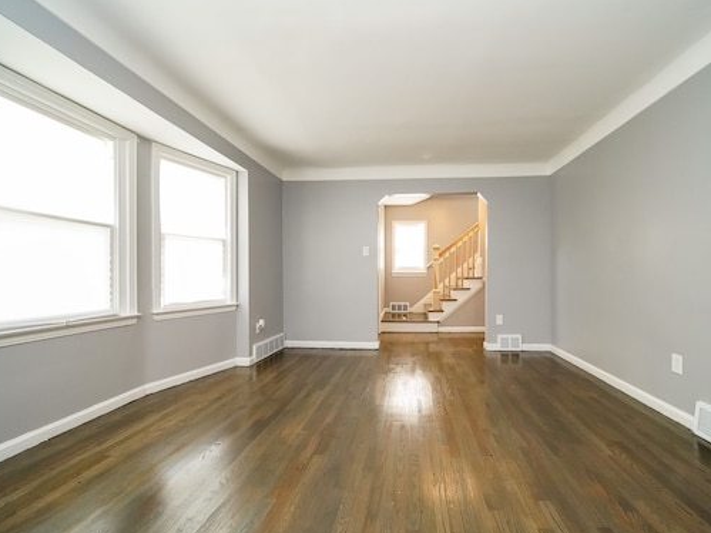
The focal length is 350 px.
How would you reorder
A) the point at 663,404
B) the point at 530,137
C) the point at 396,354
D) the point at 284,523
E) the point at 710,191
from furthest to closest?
1. the point at 396,354
2. the point at 530,137
3. the point at 663,404
4. the point at 710,191
5. the point at 284,523

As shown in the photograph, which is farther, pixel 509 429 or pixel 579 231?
pixel 579 231

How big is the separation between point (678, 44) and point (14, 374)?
15.3ft

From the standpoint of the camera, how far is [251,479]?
1.83m

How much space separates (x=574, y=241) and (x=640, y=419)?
2.17 metres

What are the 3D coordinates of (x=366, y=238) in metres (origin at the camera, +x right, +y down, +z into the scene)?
(0.20, -0.40, 5.05)

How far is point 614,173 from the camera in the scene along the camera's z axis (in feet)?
9.94

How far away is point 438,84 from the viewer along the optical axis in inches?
108

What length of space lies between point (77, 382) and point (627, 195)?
457cm

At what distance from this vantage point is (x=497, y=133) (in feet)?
12.0

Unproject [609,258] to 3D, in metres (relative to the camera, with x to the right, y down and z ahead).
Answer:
(2.47, -0.07, 3.11)

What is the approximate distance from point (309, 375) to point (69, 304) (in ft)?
6.79

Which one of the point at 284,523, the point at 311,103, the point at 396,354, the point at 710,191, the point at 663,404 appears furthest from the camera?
the point at 396,354

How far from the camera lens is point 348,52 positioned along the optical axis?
7.92ft

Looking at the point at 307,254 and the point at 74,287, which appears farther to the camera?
the point at 307,254

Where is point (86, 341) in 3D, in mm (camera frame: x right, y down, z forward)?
(-1918, 548, 2731)

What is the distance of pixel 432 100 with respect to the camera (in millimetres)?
3004

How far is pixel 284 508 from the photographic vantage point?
1.57 meters

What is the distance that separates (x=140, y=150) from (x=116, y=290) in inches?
48.1

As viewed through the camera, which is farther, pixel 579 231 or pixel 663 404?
pixel 579 231

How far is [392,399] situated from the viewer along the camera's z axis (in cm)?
292

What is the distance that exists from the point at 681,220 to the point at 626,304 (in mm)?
906

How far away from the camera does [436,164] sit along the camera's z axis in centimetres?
480
